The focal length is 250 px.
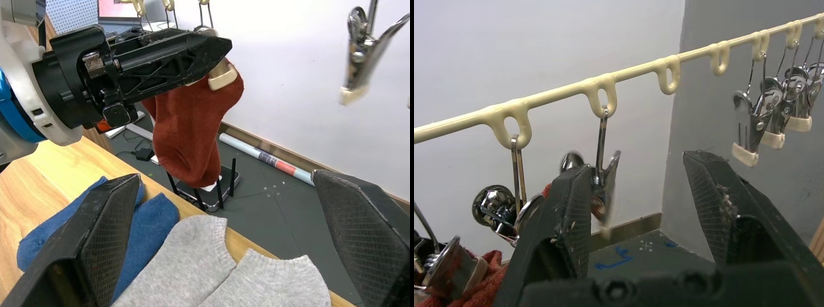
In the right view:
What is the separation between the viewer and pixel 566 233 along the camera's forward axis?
6.7 cm

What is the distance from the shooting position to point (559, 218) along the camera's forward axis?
0.07 m

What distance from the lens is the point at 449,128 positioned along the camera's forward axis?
10.2 cm

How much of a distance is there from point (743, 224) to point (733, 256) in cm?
1.1

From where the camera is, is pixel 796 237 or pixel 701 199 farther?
pixel 701 199

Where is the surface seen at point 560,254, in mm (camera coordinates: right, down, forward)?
(-15, 27, 66)

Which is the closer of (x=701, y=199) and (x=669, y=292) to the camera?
(x=669, y=292)

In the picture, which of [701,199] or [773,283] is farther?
[701,199]

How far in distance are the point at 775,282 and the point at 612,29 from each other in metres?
0.84

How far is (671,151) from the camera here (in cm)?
103.1

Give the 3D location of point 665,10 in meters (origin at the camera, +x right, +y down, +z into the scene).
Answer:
(0.152, -0.462, 0.816)

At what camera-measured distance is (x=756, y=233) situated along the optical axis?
6.5cm

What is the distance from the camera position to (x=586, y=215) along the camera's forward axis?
3.40 inches

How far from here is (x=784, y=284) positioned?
5.2cm

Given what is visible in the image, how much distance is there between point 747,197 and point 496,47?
2.514 ft

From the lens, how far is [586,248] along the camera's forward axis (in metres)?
0.08

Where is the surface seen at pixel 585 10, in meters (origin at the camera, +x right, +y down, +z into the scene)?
(-0.096, -0.411, 0.726)

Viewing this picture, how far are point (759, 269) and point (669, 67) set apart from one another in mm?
110

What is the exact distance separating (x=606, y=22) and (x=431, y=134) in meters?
0.77

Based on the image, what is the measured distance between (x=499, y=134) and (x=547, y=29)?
70.1cm

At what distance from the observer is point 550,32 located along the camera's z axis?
0.72 meters
